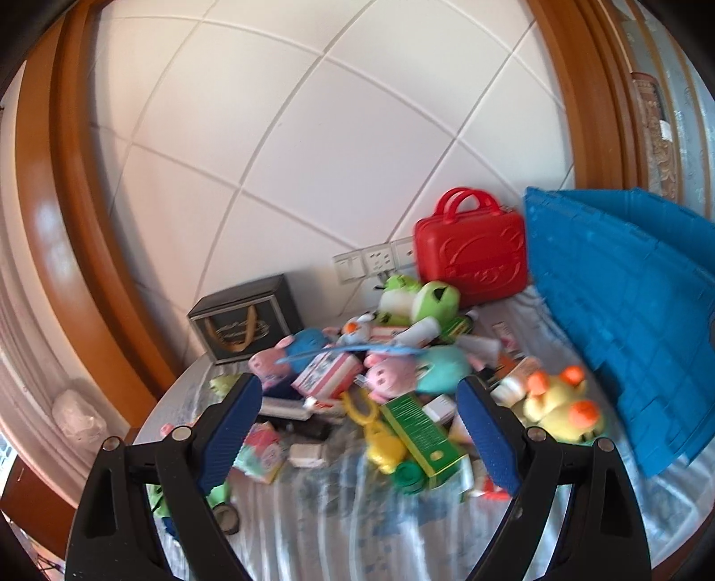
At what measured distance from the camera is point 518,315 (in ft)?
1.903

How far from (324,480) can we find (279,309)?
0.405 metres

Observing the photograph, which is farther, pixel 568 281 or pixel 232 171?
pixel 232 171

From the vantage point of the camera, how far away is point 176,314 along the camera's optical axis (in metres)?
0.748

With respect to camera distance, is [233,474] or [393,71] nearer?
[233,474]

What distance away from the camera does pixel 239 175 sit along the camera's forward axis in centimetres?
59.8

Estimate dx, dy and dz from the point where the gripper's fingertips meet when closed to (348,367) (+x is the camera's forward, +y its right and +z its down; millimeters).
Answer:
(374, -15, 84)

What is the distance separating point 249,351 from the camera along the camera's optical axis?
69.2 centimetres

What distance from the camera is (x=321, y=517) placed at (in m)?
0.304

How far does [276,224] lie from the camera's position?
670 mm

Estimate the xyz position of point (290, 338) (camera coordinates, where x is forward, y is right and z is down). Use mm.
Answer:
(559, -137, 74)

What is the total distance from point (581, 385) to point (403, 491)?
0.308m

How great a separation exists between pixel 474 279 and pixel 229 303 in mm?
599

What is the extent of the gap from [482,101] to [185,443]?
2.882 feet

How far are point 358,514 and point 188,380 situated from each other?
24.70 inches

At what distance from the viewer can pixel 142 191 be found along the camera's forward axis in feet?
1.842

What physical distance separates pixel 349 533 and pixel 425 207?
0.728 meters

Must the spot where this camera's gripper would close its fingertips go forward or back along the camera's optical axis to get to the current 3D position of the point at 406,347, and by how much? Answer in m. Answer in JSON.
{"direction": "forward", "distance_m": 0.287}

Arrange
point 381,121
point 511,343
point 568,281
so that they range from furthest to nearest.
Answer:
point 381,121 → point 511,343 → point 568,281

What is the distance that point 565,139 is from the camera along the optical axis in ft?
1.965

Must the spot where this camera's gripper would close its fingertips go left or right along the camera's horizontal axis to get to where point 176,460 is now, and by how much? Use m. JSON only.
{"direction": "left", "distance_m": 0.051}

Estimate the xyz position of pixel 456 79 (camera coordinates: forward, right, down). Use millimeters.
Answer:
(524, 269, -606)

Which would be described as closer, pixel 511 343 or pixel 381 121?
pixel 511 343

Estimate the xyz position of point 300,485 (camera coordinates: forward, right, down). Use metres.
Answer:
(0.359, -0.089, 0.286)

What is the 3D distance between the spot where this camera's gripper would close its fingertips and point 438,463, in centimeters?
26.6

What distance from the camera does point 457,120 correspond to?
583 millimetres

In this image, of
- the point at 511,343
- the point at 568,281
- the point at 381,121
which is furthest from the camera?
the point at 381,121
